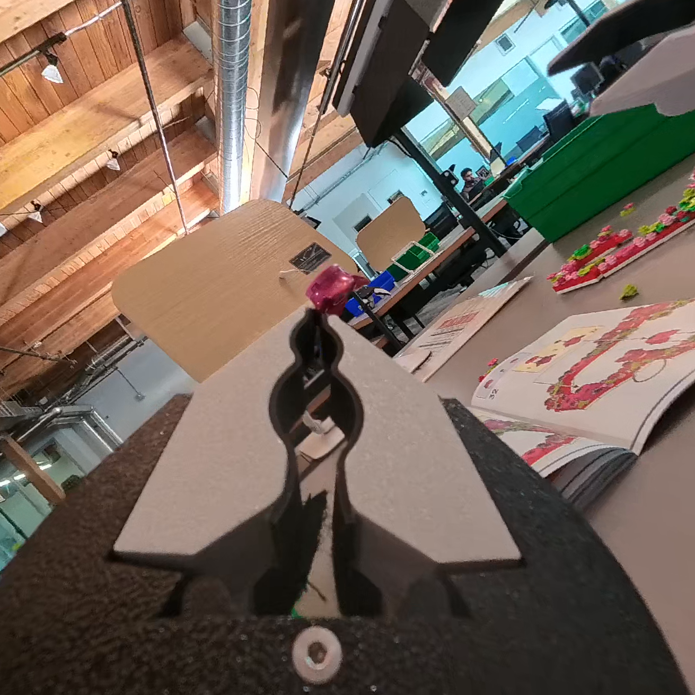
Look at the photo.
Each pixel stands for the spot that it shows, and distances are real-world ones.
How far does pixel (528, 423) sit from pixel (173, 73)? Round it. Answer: 166 in.
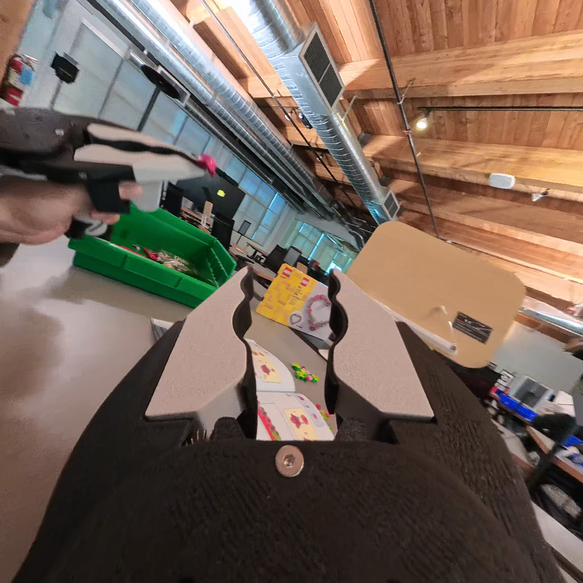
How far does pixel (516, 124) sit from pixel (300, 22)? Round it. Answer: 109 in.
